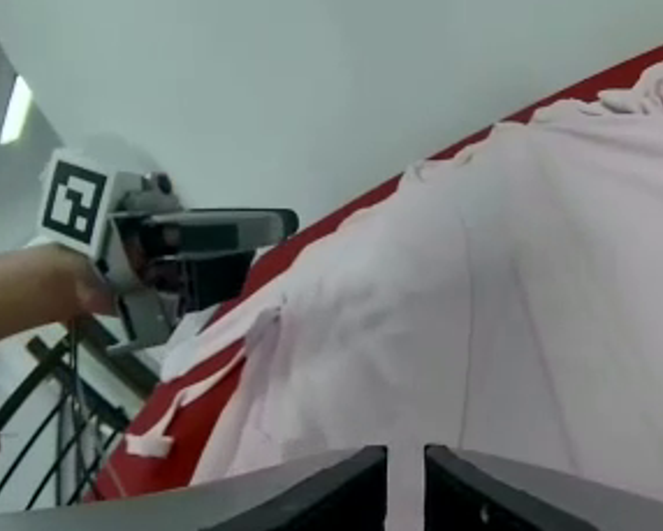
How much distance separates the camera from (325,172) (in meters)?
0.82

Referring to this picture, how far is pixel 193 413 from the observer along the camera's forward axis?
431 mm

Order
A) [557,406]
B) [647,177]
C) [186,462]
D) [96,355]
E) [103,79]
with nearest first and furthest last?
[557,406], [647,177], [186,462], [103,79], [96,355]

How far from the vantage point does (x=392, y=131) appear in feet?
2.34

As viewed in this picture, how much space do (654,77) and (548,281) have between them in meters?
0.28

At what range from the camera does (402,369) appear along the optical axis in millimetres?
239

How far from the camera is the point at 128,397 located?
2.14 metres

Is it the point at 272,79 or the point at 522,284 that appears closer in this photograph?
the point at 522,284

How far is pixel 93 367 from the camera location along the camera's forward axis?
2.08 meters

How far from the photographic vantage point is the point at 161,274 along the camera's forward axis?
0.862 feet

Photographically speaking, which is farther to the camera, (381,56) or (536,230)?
(381,56)

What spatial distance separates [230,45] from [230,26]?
4.1 centimetres

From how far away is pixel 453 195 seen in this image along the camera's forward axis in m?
0.43

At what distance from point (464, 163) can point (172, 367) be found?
24.55 inches

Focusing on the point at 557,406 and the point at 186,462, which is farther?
the point at 186,462

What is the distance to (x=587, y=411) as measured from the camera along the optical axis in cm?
12.6

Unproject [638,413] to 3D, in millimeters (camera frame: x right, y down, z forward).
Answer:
(129, 64, 107)

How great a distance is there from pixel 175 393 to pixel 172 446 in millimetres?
161

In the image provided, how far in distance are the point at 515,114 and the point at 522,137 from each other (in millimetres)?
199

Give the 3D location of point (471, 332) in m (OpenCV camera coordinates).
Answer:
(0.094, 0.046, 0.220)

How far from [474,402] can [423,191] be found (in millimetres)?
402

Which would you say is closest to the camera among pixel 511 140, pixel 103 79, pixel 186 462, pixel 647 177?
pixel 647 177

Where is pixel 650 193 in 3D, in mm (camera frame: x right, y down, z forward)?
(229, -56, 189)
